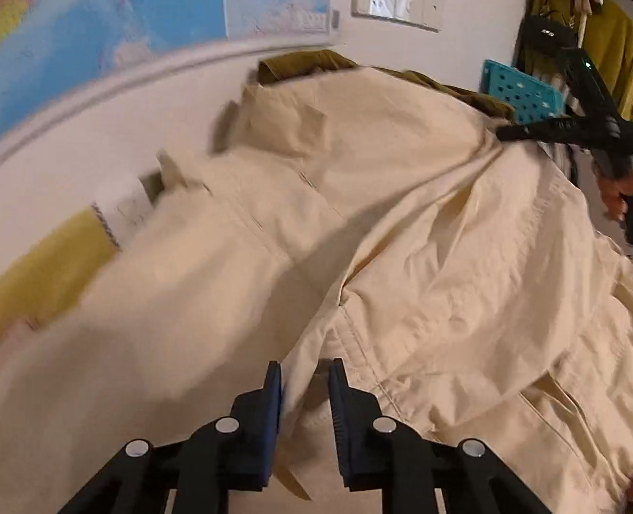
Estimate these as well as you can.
Which sits further from the lens, the spot at column 373, row 455 or the spot at column 310, row 390? Reply in plain English.
Of the spot at column 310, row 390 and the spot at column 373, row 455, the one farther from the camera is the spot at column 310, row 390.
How far is the spot at column 209, row 143 away from the spot at column 70, row 190? Reply in plain English.
The 3D distance between the spot at column 209, row 143 and the spot at column 70, row 190 comes to 15.2 centimeters.
What distance separates the spot at column 390, row 448 from the spot at column 373, row 455? Reply in plain English.
The direct distance between the spot at column 390, row 448 and the spot at column 373, row 455 works out to 0.6 centimeters.
Which one is more distant from the lens: the spot at column 159, row 65 or the spot at column 390, row 448? Reply in plain English.
Of the spot at column 159, row 65 and the spot at column 390, row 448, the one with the larger depth is the spot at column 159, row 65.
Which of the spot at column 209, row 143 and the spot at column 70, row 190 is at the front, depth-wise? Reply in plain English.
Comparing the spot at column 209, row 143 and the spot at column 70, row 190, the smaller distance from the camera belongs to the spot at column 70, row 190.
What is the distance between the camera and the spot at column 140, row 114? Reply in plain English.
The camera is separated from the spot at column 140, row 114 by 21.3 centimeters.
